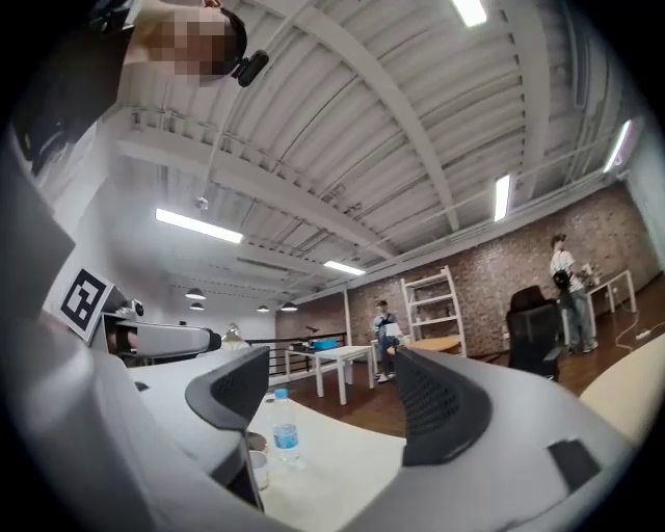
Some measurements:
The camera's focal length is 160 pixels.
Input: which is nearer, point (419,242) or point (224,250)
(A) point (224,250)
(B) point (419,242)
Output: A
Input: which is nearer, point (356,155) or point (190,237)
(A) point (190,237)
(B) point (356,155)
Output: B
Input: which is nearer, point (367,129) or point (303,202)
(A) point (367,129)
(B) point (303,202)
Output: A
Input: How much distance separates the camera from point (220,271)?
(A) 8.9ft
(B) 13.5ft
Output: B
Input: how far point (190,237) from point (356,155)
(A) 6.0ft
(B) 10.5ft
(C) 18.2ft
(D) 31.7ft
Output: B
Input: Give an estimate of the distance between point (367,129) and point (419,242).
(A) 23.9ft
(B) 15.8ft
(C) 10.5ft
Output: C
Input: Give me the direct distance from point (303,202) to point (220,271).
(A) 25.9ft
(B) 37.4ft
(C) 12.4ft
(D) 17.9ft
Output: C
